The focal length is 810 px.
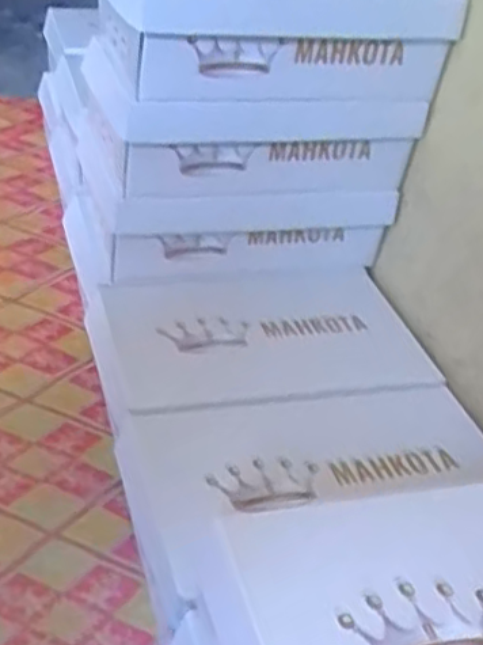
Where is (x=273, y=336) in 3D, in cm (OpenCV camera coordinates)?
(2.8, 1.2, 75.1)

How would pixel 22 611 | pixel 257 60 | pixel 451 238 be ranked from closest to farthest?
pixel 22 611, pixel 257 60, pixel 451 238

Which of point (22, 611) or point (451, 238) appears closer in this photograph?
point (22, 611)

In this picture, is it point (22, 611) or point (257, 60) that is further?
point (257, 60)

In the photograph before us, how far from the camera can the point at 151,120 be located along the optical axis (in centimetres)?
67.5

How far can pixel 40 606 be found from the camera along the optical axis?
0.60m

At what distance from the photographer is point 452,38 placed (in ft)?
2.38

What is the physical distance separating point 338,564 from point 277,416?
0.23 metres

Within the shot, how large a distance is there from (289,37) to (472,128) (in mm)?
179

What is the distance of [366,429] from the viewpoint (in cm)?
68.4

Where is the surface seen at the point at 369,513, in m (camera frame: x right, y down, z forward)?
(0.073, 0.110, 0.488)

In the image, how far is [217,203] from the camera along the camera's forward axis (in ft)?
2.48

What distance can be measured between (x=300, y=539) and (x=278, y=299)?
0.40 m

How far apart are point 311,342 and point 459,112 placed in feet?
0.80

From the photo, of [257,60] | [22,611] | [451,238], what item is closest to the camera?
[22,611]

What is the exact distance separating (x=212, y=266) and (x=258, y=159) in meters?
0.12

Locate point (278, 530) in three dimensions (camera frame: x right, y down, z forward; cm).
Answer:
(2.0, 11.6, 47.2)

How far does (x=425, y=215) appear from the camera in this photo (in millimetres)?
793

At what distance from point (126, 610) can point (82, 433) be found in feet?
0.57

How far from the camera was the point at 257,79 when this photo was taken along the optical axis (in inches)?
27.13

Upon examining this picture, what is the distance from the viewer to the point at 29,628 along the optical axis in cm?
59.0

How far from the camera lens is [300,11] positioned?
2.187ft

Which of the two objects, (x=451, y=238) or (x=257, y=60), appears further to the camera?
(x=451, y=238)
